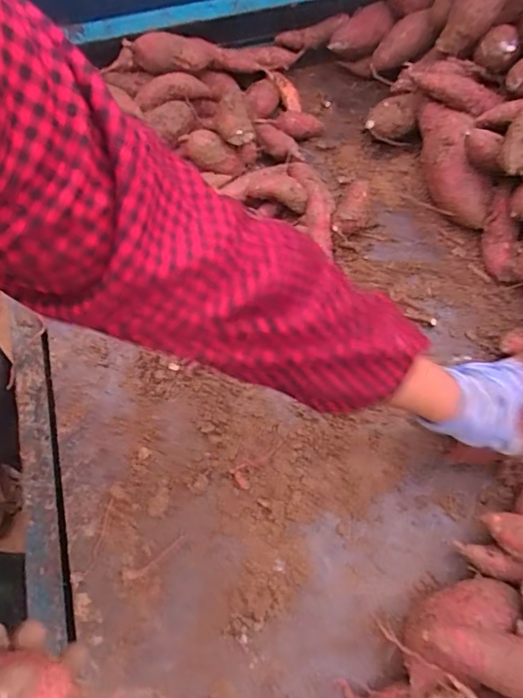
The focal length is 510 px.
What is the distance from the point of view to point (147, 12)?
0.700 meters

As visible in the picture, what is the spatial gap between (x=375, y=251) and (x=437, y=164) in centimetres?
12.8

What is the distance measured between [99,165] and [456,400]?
12.55 inches

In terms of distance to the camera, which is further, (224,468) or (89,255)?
(224,468)

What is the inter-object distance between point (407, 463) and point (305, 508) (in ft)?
0.392

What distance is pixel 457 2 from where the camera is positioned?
24.91 inches

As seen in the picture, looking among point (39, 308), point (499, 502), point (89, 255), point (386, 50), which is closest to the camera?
point (89, 255)

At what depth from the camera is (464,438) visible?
0.429 meters

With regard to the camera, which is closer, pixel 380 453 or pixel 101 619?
pixel 101 619

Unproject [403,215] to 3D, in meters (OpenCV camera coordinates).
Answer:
(0.187, -0.176, 0.670)

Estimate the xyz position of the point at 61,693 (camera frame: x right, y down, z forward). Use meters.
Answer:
(-0.131, 0.226, 0.333)

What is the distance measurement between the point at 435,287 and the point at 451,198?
0.113 meters

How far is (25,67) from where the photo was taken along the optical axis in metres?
0.172

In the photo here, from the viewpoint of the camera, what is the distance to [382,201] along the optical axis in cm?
68.2

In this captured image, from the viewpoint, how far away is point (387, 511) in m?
0.520

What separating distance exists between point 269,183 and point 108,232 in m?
0.460

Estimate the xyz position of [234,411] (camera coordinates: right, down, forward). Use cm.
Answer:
(-3.0, 7.0, 56.3)

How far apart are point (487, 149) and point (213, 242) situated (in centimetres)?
45.7

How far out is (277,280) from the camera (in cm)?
29.8

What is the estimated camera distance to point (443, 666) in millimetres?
395

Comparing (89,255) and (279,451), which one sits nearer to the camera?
(89,255)

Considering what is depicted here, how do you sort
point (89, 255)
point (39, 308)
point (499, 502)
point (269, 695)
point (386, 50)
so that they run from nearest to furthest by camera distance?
point (89, 255), point (39, 308), point (269, 695), point (499, 502), point (386, 50)

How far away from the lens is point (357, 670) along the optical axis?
0.452 meters
